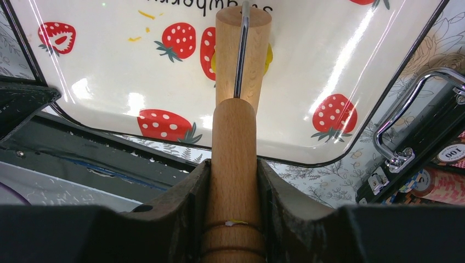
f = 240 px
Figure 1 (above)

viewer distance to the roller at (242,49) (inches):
6.2
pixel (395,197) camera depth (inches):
11.6
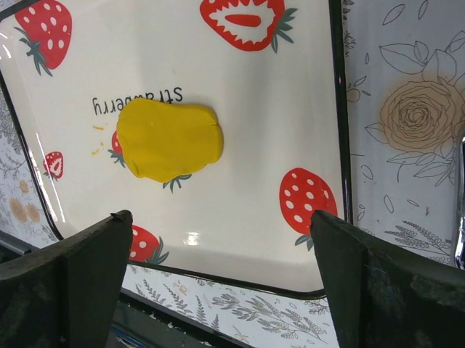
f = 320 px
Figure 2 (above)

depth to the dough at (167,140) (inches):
10.4
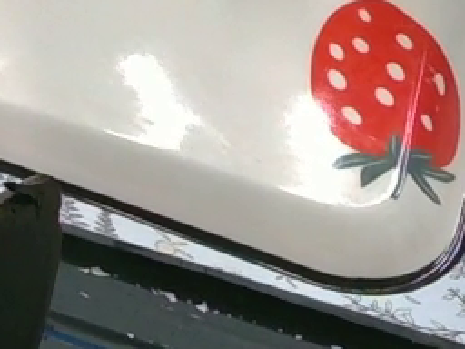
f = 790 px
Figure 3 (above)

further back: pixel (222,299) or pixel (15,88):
pixel (222,299)
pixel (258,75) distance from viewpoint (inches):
8.8
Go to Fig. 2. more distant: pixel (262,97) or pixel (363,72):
pixel (262,97)
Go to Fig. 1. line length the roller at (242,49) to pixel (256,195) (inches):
3.8
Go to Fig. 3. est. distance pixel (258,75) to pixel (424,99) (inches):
1.9
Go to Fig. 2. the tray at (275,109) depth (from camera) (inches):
8.5
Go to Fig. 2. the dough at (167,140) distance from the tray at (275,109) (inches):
3.8
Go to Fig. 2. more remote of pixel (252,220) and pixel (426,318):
pixel (252,220)
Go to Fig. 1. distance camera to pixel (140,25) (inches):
8.6
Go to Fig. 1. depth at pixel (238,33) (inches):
6.3
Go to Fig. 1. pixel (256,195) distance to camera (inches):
4.6
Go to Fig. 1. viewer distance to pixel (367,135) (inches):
10.9
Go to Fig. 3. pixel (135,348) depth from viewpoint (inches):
14.8
